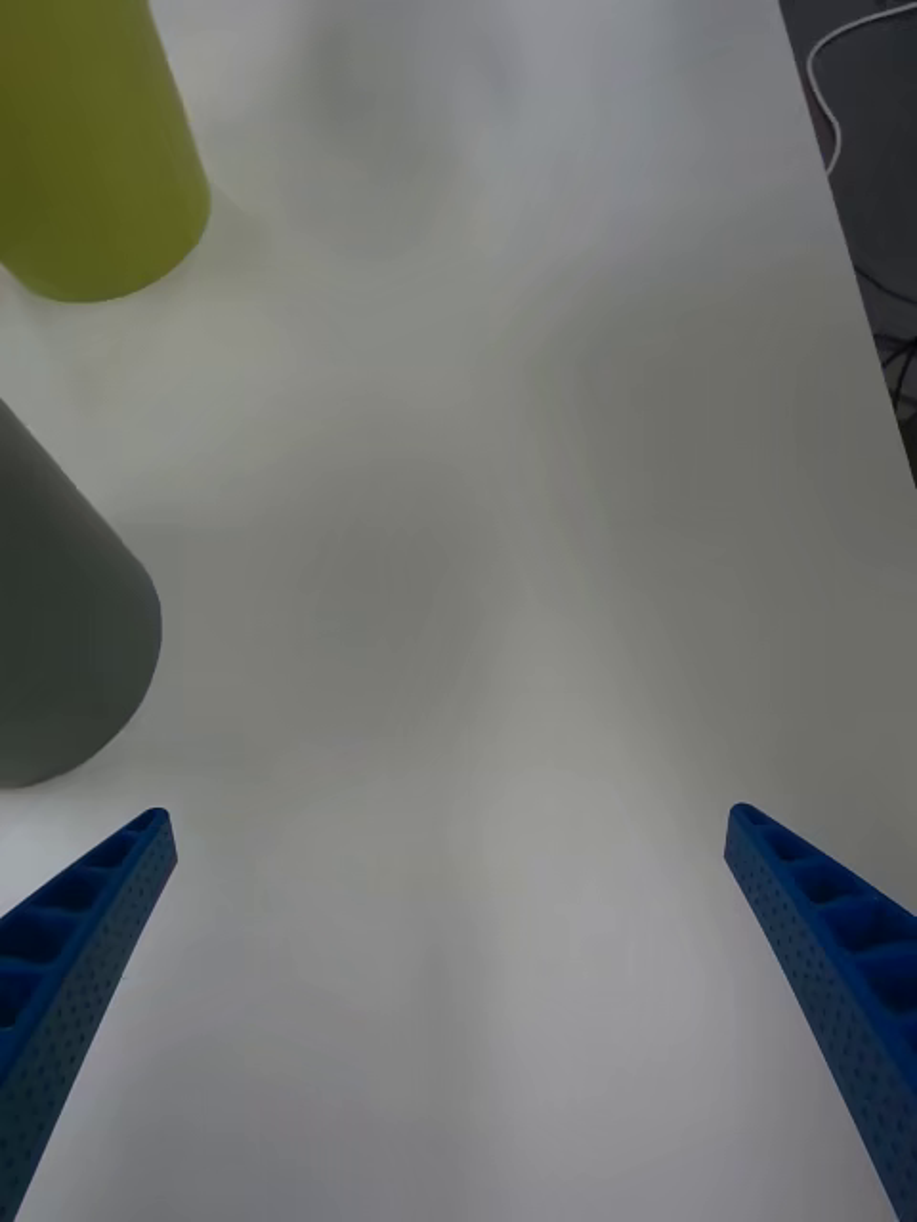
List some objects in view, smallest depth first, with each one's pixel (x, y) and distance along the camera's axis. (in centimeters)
1. dark gray cup: [81, 615]; 33.4 cm
2. yellow-green cup: [104, 188]; 45.3 cm

